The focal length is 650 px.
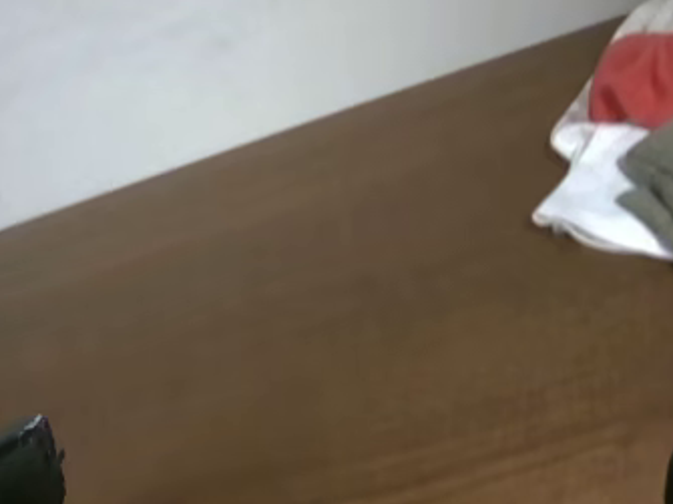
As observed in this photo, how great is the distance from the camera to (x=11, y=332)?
20.47 inches

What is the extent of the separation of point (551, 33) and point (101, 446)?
52.6 cm

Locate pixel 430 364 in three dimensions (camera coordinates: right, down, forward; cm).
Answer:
(5.1, 5.9, 34.9)

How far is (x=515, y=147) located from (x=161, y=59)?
0.334m

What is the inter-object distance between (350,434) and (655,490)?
0.141 metres

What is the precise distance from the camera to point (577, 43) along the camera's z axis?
1.936 ft

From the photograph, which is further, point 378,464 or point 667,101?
point 667,101

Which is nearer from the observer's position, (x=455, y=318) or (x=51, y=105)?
(x=455, y=318)

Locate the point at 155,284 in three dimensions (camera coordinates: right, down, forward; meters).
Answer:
(-0.137, 0.024, 0.504)

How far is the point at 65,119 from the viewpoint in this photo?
0.625 m

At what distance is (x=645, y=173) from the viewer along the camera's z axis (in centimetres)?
37.8

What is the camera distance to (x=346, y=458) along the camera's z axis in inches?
12.72

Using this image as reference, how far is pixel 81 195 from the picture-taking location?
67.0 cm

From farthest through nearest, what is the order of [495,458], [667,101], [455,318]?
[667,101], [455,318], [495,458]

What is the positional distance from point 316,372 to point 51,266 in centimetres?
32.0

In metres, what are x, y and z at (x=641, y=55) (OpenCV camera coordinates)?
(0.211, -0.136, 0.433)

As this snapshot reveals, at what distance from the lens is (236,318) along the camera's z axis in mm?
437

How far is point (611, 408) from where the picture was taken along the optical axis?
0.294m

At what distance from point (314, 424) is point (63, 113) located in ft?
1.416

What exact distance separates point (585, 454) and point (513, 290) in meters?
0.110

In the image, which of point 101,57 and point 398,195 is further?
point 101,57

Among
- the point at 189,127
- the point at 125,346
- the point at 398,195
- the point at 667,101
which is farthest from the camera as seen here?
the point at 189,127

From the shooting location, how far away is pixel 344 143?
582 millimetres
